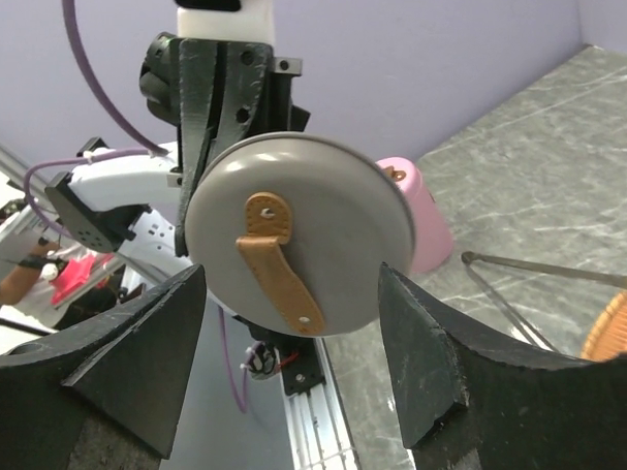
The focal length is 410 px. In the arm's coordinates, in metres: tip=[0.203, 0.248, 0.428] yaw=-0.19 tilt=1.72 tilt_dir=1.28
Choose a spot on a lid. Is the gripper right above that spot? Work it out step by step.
Lid: at (348, 225)
Going straight down, the gripper lands: below the image
Offset right in the image ≈ 0.022 m
Offset up in the image ≈ 0.022 m
Image right, in the arm's axes = (cos(yaw), sin(yaw)) = (cos(-0.19), sin(-0.19)) = (0.982, -0.189)
Image up, in the arm's axes = (-sin(yaw), cos(yaw)) = (0.189, 0.982)
Move = offset right × image right + offset up × image up = 0.022 × (0.982, -0.189) + 0.022 × (0.189, 0.982) = (0.026, 0.017) m
Target = tip + move = (0.203, 0.248) + (0.026, 0.017) = (0.229, 0.265) m
Length of the move = √(0.026² + 0.017²) = 0.031 m
Lined up (within 0.02 m)? 0.031 ≥ 0.02, so no
